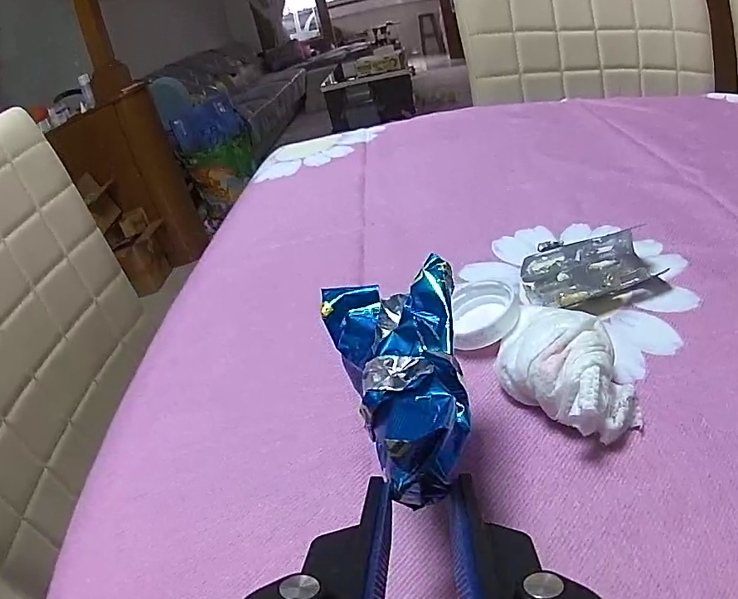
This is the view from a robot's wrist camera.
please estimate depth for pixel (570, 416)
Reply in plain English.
I'd say 15.9 centimeters.
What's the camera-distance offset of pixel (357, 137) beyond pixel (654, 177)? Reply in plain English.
That's about 22.4 centimeters.
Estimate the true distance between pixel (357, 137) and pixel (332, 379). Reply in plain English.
My estimate is 39.6 centimeters.
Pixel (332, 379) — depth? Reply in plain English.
That's 23.8 centimeters.
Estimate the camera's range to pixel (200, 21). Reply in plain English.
It's 438.9 centimeters away.
